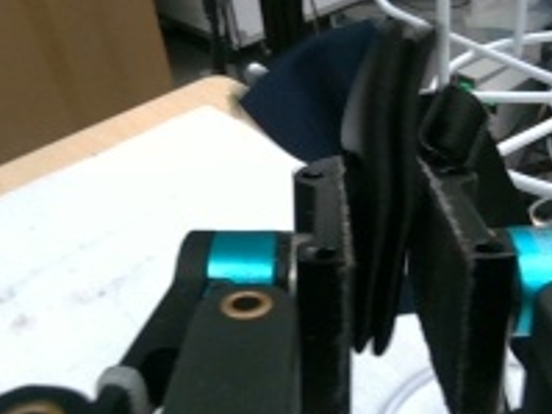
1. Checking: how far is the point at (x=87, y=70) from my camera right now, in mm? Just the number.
2067
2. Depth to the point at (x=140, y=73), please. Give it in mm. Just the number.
2180
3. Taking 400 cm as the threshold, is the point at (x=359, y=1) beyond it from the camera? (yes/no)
no
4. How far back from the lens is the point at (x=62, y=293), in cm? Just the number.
45.1
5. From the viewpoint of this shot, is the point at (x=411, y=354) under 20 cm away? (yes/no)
no
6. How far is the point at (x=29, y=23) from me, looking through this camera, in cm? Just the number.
189.5
